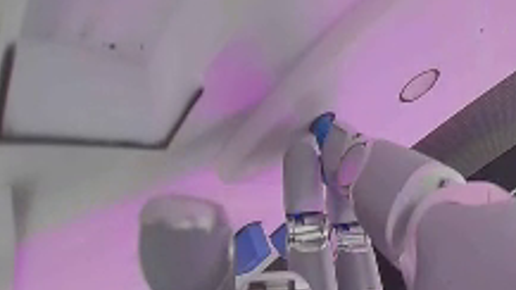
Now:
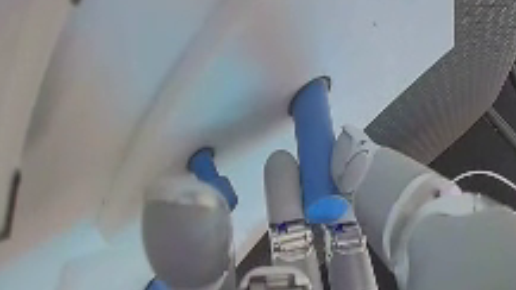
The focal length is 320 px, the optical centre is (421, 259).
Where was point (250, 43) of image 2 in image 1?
[390, 29]
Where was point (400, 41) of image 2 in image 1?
[495, 48]
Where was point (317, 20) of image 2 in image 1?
[441, 19]
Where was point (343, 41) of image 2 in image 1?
[454, 40]
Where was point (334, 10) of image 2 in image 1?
[455, 13]
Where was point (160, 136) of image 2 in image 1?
[300, 92]
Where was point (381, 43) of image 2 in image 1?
[480, 47]
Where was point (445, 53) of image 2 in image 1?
out of view
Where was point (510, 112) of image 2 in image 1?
out of view
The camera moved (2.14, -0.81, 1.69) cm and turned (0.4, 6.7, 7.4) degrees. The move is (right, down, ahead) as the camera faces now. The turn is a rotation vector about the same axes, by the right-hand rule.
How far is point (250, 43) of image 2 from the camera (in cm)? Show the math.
Match in image 1: (390, 29)
Lens distortion: too large to triangulate
Depth by eye: about 8.0 cm
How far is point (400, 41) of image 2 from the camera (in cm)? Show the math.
Match in image 1: (495, 48)
Lens distortion: too large to triangulate
Depth by eye: about 15.5 cm
